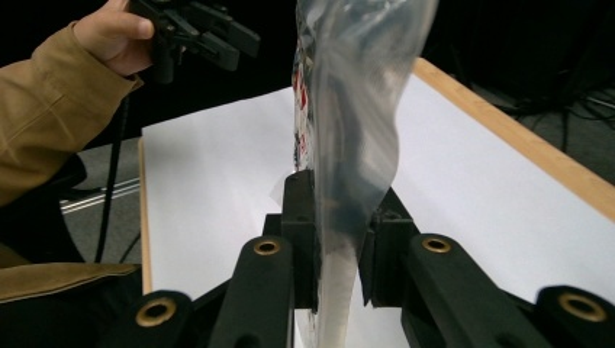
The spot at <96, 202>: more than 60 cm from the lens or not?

yep

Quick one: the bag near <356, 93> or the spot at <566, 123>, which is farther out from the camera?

Of the two, the spot at <566, 123> and the bag near <356, 93>, the farther is the spot at <566, 123>.

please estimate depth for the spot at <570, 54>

The range from the camera to the spot at <570, 54> is 129.7 cm.

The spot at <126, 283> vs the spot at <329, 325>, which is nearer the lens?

Between the spot at <329, 325> and the spot at <126, 283>, the nearer to the camera turns out to be the spot at <329, 325>.

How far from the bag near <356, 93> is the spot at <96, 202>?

The bag near <356, 93> lies at a distance from the spot at <96, 202> of about 154.8 cm.

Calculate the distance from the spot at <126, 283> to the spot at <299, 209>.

The real-world distance between the spot at <126, 283> and the spot at <299, 209> is approximately 46.6 cm.

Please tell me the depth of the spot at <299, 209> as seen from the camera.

The z-distance from the camera to the spot at <299, 209> is 8.6 cm.

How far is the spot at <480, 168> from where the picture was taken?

The camera is separated from the spot at <480, 168> by 42.6 cm.

